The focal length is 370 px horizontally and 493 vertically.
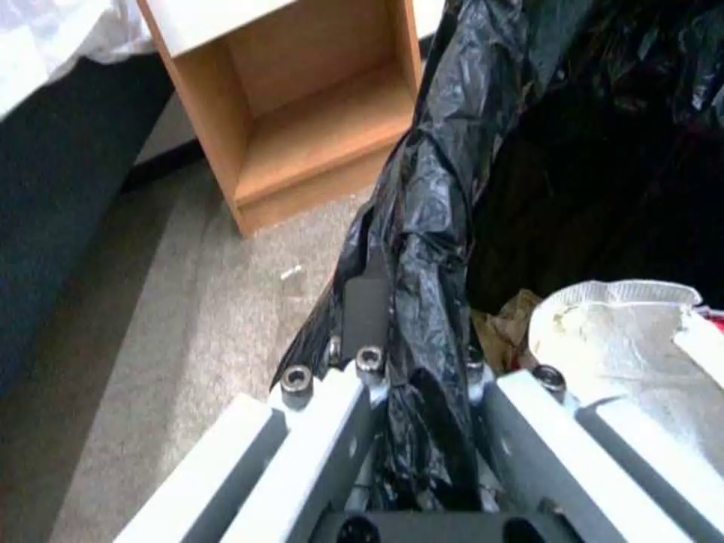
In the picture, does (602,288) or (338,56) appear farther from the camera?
(338,56)

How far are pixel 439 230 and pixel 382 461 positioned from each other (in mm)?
46

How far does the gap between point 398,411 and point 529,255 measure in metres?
0.151

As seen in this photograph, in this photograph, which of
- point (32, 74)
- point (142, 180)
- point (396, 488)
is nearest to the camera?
point (396, 488)

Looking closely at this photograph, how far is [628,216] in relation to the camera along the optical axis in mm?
189

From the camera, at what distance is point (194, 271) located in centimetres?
74.3

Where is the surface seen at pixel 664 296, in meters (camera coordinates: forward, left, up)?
(0.153, -0.127, -0.008)

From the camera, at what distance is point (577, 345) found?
17.5 cm

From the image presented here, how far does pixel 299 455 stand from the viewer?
72 millimetres

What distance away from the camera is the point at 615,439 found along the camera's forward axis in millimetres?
73

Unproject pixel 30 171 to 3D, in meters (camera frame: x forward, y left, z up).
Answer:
(0.417, 0.374, 0.085)

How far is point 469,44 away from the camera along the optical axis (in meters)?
0.112

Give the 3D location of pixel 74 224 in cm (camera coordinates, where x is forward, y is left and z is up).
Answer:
(47.5, 36.9, 4.6)

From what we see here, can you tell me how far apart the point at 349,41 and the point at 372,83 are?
0.107m

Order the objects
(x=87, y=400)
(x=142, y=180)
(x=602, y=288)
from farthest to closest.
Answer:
(x=142, y=180) > (x=87, y=400) > (x=602, y=288)

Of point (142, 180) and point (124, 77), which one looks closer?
point (124, 77)

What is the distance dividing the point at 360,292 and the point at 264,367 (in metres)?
0.467

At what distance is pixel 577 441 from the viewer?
0.228 ft

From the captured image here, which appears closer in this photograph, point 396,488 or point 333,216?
point 396,488

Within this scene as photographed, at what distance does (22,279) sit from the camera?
0.392 meters

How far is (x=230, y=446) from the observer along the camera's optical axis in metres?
0.075

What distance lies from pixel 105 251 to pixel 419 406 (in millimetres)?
1057

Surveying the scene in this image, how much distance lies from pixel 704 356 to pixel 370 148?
0.583 meters
